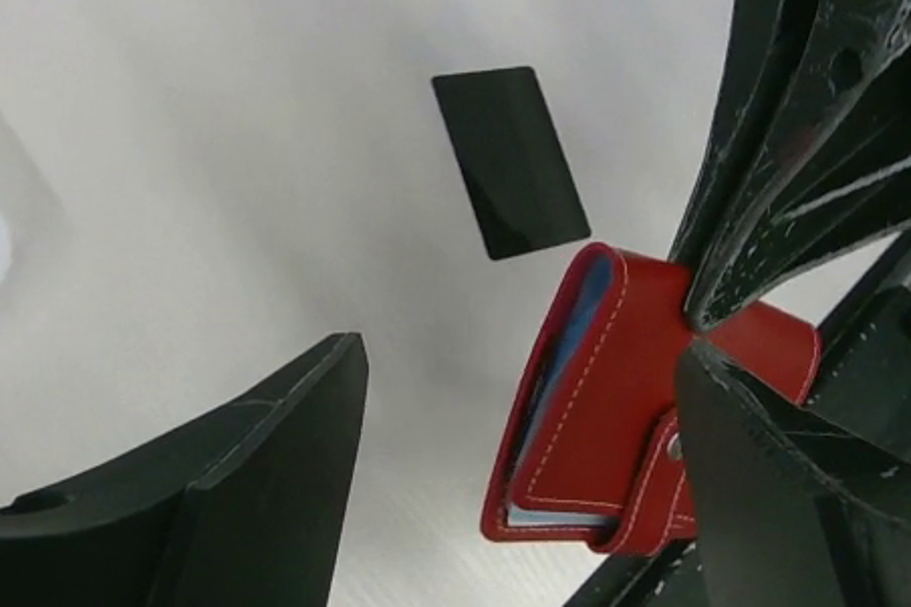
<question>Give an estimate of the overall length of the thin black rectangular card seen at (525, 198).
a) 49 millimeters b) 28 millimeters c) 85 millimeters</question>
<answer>c) 85 millimeters</answer>
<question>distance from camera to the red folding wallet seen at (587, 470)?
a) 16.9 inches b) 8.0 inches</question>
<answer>b) 8.0 inches</answer>
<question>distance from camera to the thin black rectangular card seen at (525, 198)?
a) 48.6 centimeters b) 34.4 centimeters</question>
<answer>b) 34.4 centimeters</answer>
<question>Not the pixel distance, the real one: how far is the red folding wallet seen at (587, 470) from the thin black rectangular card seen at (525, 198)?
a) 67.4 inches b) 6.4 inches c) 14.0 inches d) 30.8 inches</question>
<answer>b) 6.4 inches</answer>
